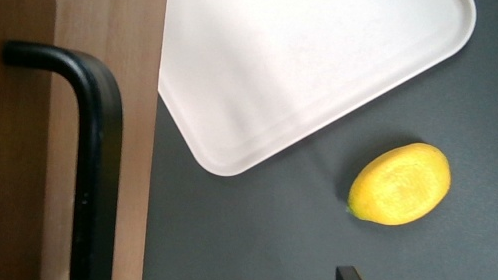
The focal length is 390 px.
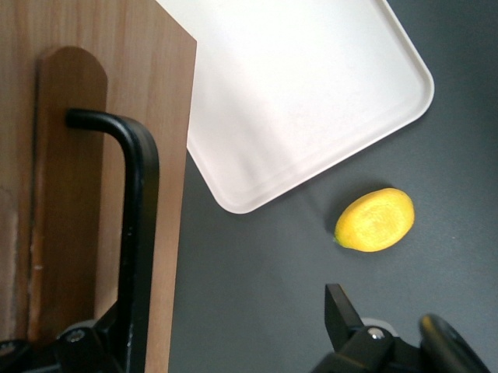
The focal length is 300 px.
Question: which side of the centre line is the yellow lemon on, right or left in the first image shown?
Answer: Right

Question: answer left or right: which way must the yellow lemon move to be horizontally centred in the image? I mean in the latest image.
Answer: Left

